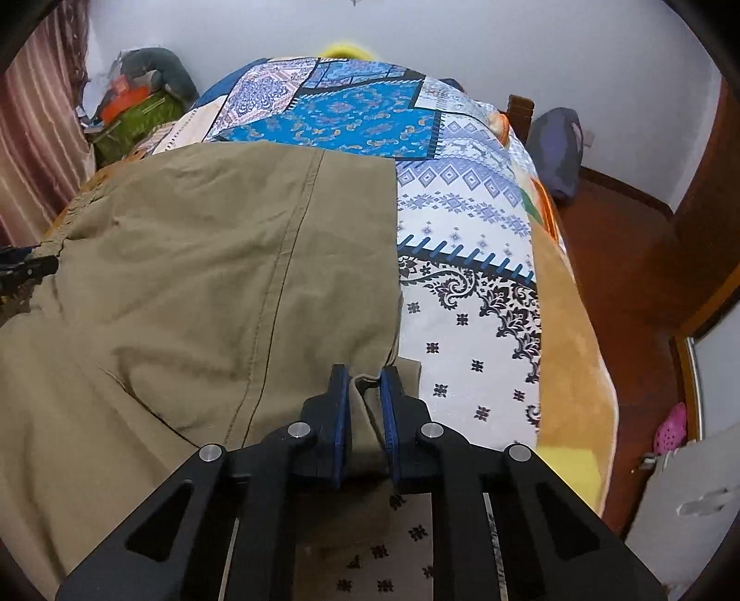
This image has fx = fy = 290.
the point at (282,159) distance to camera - 0.184 meters
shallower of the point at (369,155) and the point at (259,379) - the point at (259,379)
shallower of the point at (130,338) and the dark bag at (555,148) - the point at (130,338)
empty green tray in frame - false
